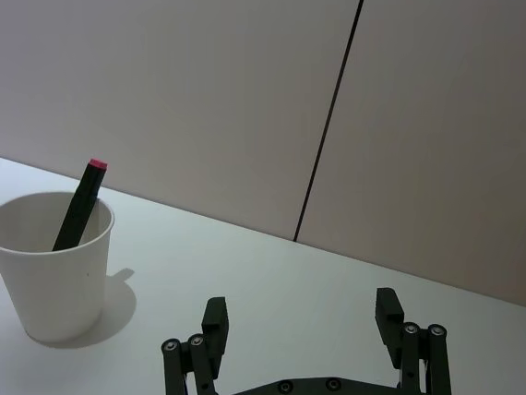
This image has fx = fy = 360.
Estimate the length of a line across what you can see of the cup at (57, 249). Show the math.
Physical span ≈ 13.2 cm
Endpoints: (57, 192), (57, 341)
Span in pixels = 341 − 192 = 149 px
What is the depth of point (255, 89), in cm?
42.9
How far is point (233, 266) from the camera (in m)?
0.456
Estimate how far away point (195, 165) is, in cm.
49.3
